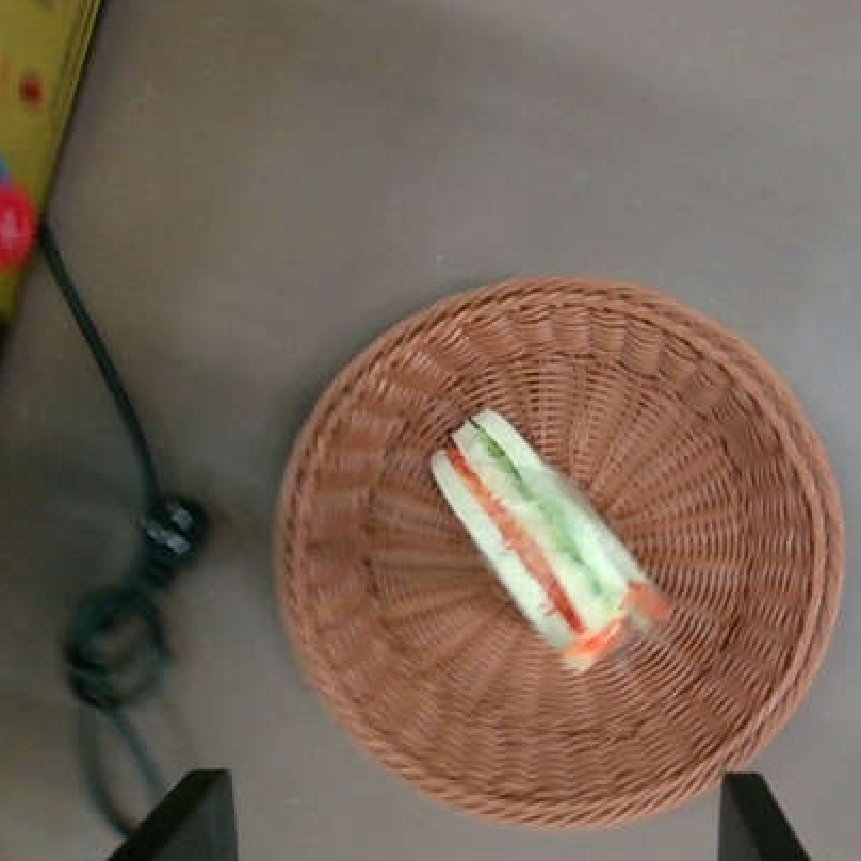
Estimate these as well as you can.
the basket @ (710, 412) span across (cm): 29.3
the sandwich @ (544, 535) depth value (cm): 38.4
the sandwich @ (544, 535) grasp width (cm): 5.6
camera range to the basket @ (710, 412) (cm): 44.5
